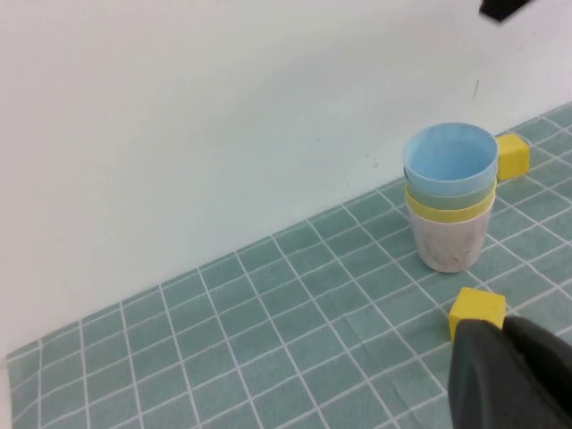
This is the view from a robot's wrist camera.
Sorting detections by x descending, would the whitish cup at (450, 248) come after or before an object sitting exactly at the image centre? before
If you crop this photo from the bottom edge upward, is the light blue cup at (451, 156) the last of the two to be cut away, compared with the yellow cube at (474, 304)? yes
